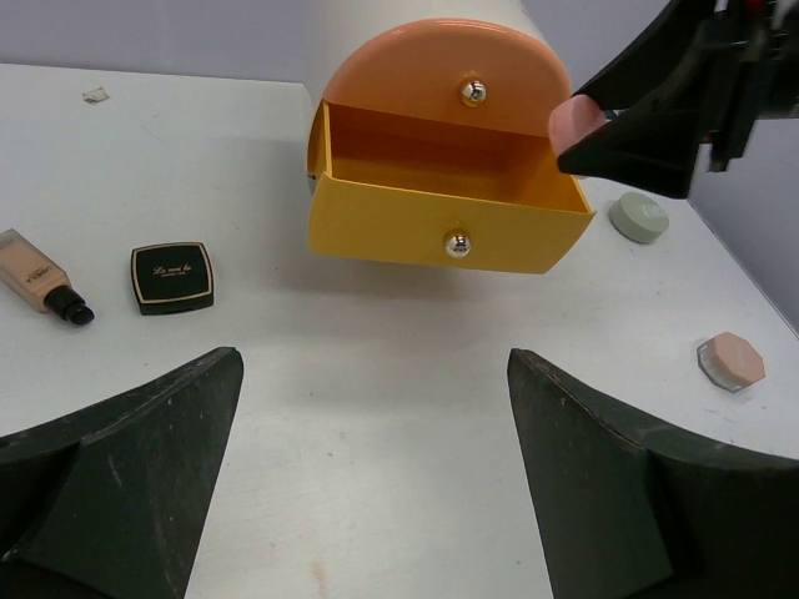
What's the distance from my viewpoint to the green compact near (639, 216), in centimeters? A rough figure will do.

Maybe 67 cm.

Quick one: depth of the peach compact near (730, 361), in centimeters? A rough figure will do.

Approximately 55 cm.

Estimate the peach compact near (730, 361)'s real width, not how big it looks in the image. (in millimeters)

I'd say 67 mm.

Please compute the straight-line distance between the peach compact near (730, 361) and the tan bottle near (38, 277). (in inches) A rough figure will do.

27 in or so.

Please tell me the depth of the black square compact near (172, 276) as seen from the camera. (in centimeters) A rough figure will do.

Around 43 cm.

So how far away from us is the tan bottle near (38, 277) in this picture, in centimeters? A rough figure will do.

That's 39 cm.

